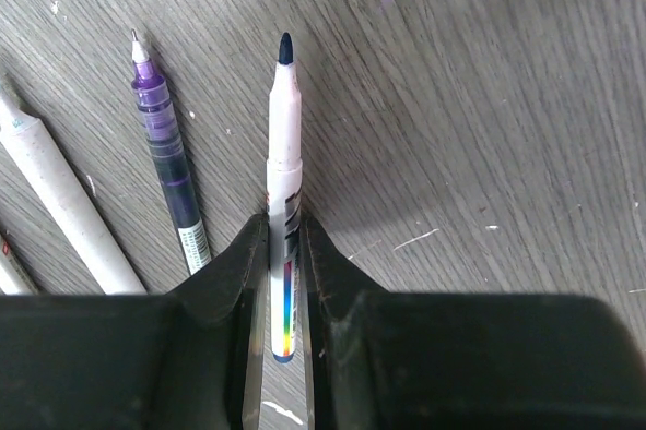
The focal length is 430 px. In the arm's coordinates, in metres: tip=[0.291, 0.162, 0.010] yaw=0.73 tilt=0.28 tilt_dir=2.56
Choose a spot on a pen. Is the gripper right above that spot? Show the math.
Pen: at (285, 165)
Spot straight below the gripper: (284, 222)
Offset right in the image ~ 0.002 m
Offset up in the image ~ 0.032 m
Image right, in the arm's axes = (cos(yaw), sin(yaw)) = (cos(0.73), sin(0.73)) = (0.745, 0.667)
Image up, in the arm's axes = (-sin(yaw), cos(yaw)) = (-0.667, 0.745)
Move = offset right * image right + offset up * image up = 0.002 * (0.745, 0.667) + 0.032 * (-0.667, 0.745) = (-0.020, 0.025) m
Goal = tip + move = (0.291, 0.162) + (-0.020, 0.025) = (0.271, 0.187) m
Length of the move = sqrt((-0.020)**2 + 0.025**2) = 0.032 m
Lined up (within 0.02 m)? 0.032 >= 0.02, so no
